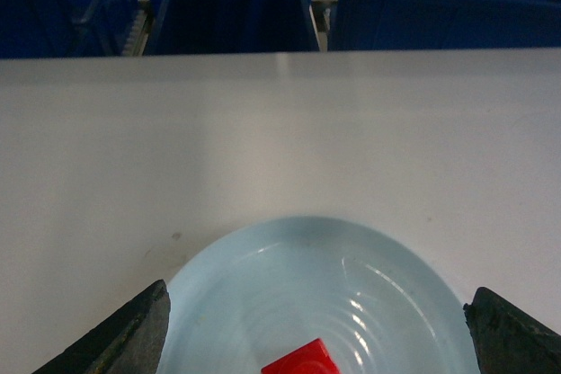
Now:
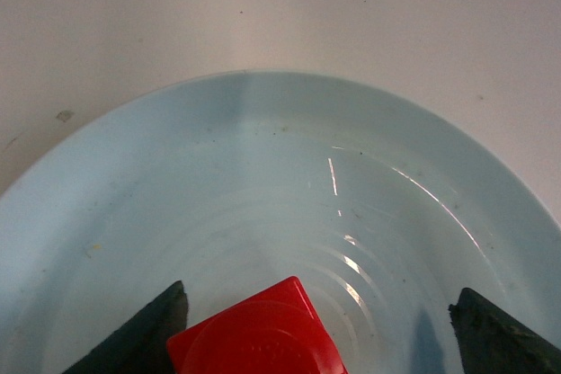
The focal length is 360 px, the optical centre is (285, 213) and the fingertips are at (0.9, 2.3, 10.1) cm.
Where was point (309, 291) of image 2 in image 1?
[325, 345]
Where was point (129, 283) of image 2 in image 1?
[222, 341]
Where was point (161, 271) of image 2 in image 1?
[239, 334]
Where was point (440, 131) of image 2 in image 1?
[400, 248]
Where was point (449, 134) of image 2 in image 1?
[405, 250]
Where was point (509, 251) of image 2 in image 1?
[442, 320]
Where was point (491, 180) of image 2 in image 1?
[430, 277]
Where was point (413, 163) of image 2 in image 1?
[385, 265]
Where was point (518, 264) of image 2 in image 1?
[447, 329]
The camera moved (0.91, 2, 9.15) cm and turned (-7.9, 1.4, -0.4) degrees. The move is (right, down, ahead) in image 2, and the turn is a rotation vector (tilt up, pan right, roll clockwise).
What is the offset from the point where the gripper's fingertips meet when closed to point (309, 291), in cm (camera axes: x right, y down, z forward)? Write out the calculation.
In image 1: (325, 345)
Lens distortion: small
With the camera's turn undone = (325, 345) rotated by (7.9, -1.4, 0.4) degrees = (314, 291)
Disparity in x = 314 - 309 = 5 px, too small to triangulate
Estimated depth ≈ 11.4 cm
Right of the camera = (x - centre x) * depth / focal length = (309 - 285) * 11.4 / 360 = 0.8 cm
Down from the camera = (y - centre y) * depth / focal length = (291 - 213) * 11.4 / 360 = 2.5 cm
From the fingertips = (right, down, depth) - fingertips = (0.8, 2.5, 11.4) - (0.9, 2.3, 10.1) = (-0.1, 0.2, 1.3) cm
Between the fingers? maybe
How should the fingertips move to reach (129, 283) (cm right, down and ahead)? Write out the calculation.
In image 1: (222, 341)
Lens distortion: small
With the camera's turn undone = (222, 341) rotated by (7.9, -1.4, 0.4) degrees = (215, 287)
Disparity in x = 215 - 129 = 86 px
Pixels from centre = 215 - 285 = -70 px
Depth = (focal length * move right - pixels from centre * move ahead) / disparity = (360 * 0.91 - (-70) * 9.15) / 86 = (327.6 - (-640.5)) / 86 = 968.1 / 86 = 11.3 cm
Right of the camera = (x - centre x) * depth / focal length = (129 - 285) * 11.3 / 360 = -4.9 cm
Down from the camera = (y - centre y) * depth / focal length = (283 - 213) * 11.3 / 360 = 2.2 cm
From the fingertips = (right, down, depth) - fingertips = (-4.9, 2.2, 11.3) - (0.9, 2.3, 10.1) = (-5.8, -0.1, 1.2) cm
Between the fingers? no
